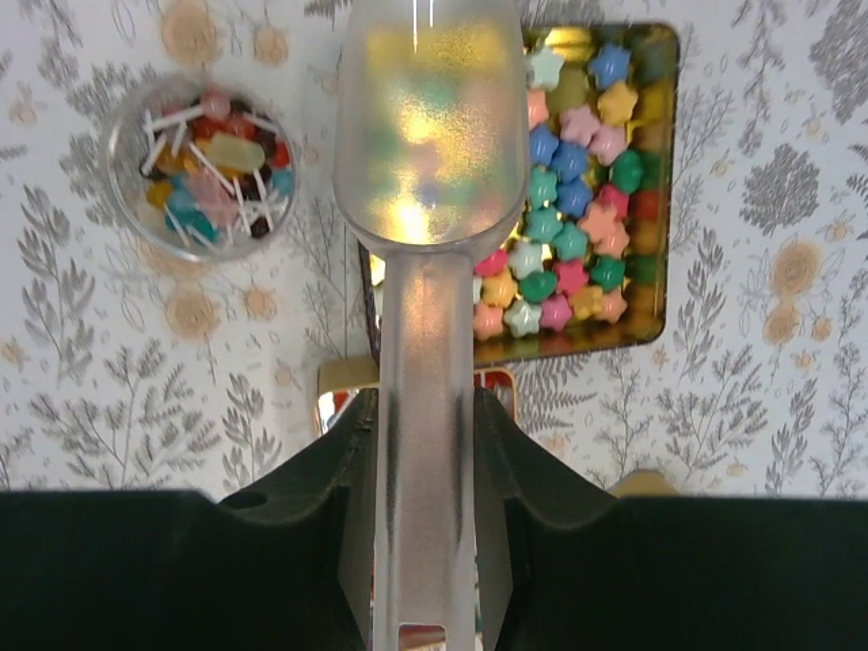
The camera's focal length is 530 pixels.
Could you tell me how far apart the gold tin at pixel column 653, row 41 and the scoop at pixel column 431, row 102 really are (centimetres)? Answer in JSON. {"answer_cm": 19.2}
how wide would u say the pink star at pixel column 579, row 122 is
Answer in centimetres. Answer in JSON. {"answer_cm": 2.3}
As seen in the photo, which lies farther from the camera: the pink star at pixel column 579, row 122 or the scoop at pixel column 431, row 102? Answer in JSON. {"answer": "pink star"}
